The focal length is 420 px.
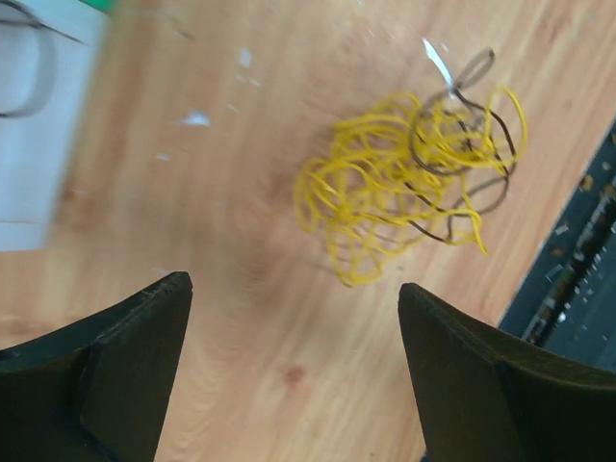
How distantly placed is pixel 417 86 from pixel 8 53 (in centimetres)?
21.5

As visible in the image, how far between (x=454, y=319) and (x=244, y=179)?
0.522ft

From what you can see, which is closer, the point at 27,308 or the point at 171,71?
the point at 171,71

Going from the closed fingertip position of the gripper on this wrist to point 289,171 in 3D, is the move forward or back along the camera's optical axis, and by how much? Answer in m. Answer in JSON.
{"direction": "forward", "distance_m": 0.090}

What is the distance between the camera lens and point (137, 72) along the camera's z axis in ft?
0.711

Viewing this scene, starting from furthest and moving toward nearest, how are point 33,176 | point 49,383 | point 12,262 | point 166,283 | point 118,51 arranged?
point 12,262
point 118,51
point 33,176
point 166,283
point 49,383

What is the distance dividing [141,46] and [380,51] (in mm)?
127

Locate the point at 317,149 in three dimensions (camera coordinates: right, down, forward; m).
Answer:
(0.005, -0.046, 0.237)

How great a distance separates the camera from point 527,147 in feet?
0.816

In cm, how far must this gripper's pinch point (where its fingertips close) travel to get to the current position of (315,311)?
12.0

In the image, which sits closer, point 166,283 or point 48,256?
point 166,283

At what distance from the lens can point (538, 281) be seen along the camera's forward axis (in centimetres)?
28.0

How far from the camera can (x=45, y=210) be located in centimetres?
20.2

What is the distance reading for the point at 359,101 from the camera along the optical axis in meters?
0.232

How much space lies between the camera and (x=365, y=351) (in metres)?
0.276

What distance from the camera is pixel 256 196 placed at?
0.791ft

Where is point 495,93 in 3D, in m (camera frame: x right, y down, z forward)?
(0.106, -0.078, 0.238)

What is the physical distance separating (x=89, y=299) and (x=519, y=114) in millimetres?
278

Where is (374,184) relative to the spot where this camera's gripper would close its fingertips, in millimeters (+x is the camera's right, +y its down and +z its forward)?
(44, -47, 96)

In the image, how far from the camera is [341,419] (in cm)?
28.9

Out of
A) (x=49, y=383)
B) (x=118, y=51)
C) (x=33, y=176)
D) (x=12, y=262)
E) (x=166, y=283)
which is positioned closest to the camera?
(x=49, y=383)

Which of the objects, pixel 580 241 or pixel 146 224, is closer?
pixel 146 224

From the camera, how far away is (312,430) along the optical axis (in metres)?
0.289

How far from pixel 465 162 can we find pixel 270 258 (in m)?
0.127

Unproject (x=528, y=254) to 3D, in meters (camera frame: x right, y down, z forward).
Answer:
(0.141, 0.015, 0.268)

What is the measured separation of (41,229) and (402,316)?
7.09 inches

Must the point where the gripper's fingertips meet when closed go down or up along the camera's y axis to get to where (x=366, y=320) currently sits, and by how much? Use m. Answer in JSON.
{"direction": "down", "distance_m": 0.038}
